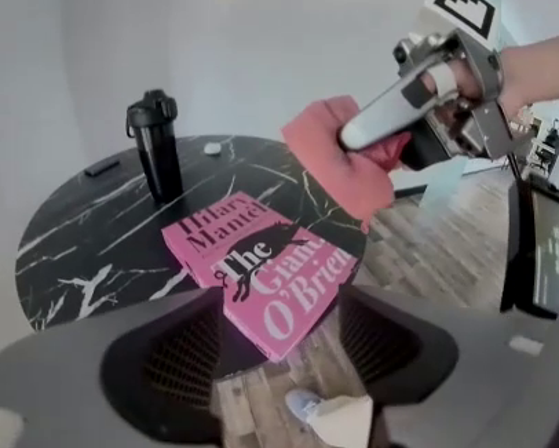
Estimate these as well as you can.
<question>The cloth near (335,160) or the spot at pixel (211,178), farther from camera?
[A] the cloth near (335,160) [B] the spot at pixel (211,178)</question>
<answer>B</answer>
<question>what is distance of the small white disc near (212,149) to the camera
[A] 326 millimetres [B] 606 millimetres</question>
<answer>B</answer>
<question>At what distance from the camera does the book near (259,263) appear?
[A] 538 millimetres [B] 134 millimetres [C] 269 millimetres</question>
<answer>C</answer>
<question>Tell me how far into the scene the spot at pixel (333,47) sits, measured from the camera.
[A] 545 millimetres [B] 1150 millimetres [C] 1671 millimetres [D] 792 millimetres</question>
<answer>D</answer>
<question>Which is the closer of the two, the black bottle near (156,146) or the spot at pixel (470,248)?
[A] the black bottle near (156,146) [B] the spot at pixel (470,248)</question>
<answer>A</answer>
